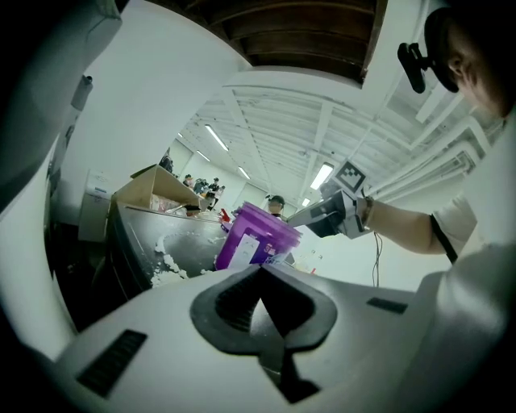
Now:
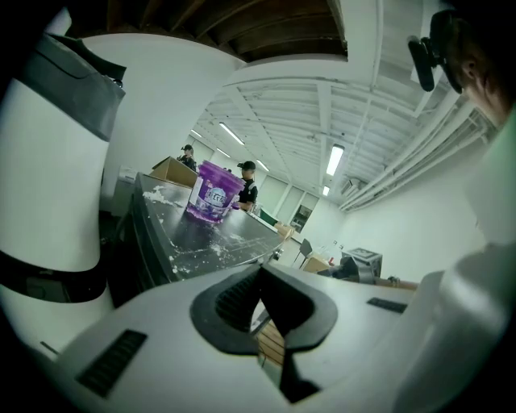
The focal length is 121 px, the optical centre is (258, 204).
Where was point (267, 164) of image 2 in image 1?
[248, 171]
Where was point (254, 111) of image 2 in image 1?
[245, 118]
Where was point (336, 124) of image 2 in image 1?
[328, 143]
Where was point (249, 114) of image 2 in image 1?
[240, 121]
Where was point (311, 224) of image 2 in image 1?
hidden
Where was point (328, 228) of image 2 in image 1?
[307, 238]
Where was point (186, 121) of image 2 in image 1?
[176, 119]
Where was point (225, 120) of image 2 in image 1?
[211, 123]
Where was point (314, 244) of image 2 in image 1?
[294, 254]
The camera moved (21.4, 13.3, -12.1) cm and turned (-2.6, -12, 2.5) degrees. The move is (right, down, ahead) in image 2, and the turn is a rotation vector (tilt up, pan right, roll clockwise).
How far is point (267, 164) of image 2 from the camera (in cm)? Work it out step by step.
Match in image 1: (248, 171)
Lens distortion: small
Corrected for the turn = (248, 171) rotated by (2.6, 12, -2.5) degrees = (272, 165)
Shift in x = 272 - 267 = 5 px, too small to triangulate
Depth ≈ 444.7 cm
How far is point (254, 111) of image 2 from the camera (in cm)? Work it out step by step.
Match in image 1: (245, 118)
Lens distortion: too large to triangulate
Depth ≈ 235.0 cm
